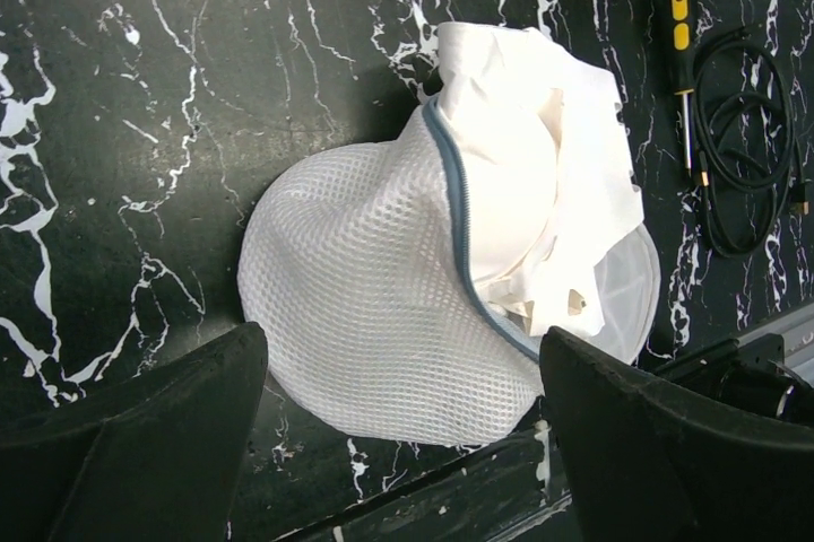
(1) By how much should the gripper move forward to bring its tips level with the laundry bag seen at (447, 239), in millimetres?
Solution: About 45mm along the axis.
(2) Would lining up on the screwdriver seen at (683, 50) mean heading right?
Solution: yes
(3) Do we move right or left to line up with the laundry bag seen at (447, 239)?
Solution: Hmm, right.
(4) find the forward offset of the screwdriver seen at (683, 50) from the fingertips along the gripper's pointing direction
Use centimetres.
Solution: 30.0cm ahead.
